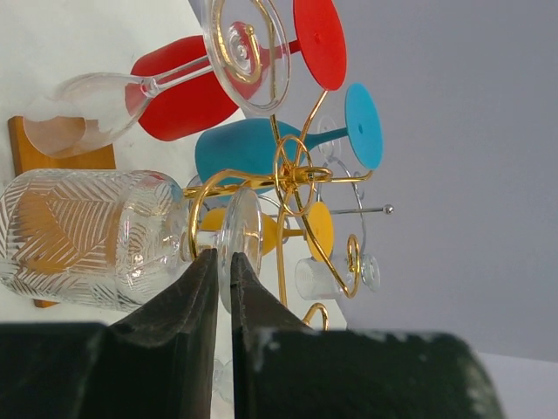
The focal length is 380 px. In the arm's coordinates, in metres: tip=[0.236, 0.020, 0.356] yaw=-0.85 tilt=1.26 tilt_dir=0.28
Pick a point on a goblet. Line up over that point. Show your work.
Goblet: at (78, 118)
Going straight down, the gripper lands at: (172, 258)
Offset right in the picture ≈ 0.018 m (measured parallel to the ground, though from here the point appears left of the landing spot)
Offset up in the picture ≈ 0.102 m
Picture right, in the arm's axes = (cos(yaw), sin(yaw)) = (cos(-0.85), sin(-0.85)) = (0.660, -0.751)
Picture up, in the arm's axes = (-sin(yaw), cos(yaw)) = (0.751, 0.660)
Move = offset right * picture right + offset up * picture up = 0.018 * (0.660, -0.751) + 0.102 * (0.751, 0.660) = (0.088, 0.054) m
Goal = tip + move = (0.236, 0.020) + (0.088, 0.054) = (0.324, 0.074) m
Length of the move = sqrt(0.088^2 + 0.054^2) = 0.103 m
Already lined up (within 0.02 m)? 0.103 >= 0.02, so no
